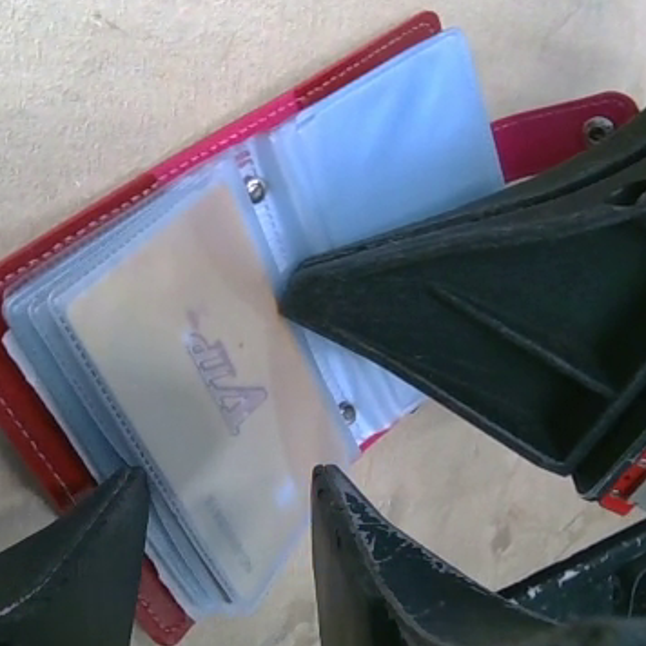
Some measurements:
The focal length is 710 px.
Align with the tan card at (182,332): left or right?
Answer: Left.
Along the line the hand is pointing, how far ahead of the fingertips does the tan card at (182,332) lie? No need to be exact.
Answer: Around 1 inch forward.
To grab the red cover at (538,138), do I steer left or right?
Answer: The answer is right.
